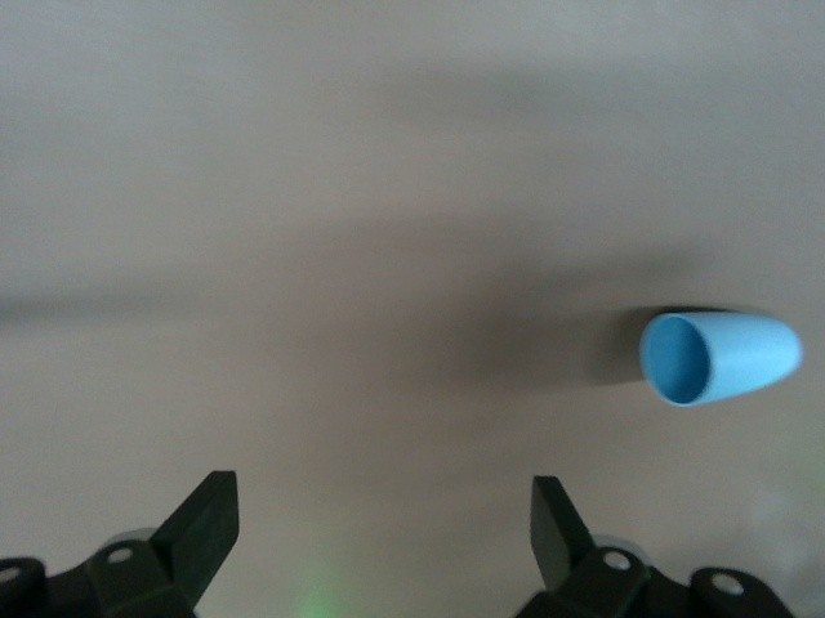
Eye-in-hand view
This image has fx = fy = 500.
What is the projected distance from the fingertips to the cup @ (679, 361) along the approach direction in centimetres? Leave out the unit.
27.5
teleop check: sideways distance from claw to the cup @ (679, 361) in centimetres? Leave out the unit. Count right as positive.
+24.2
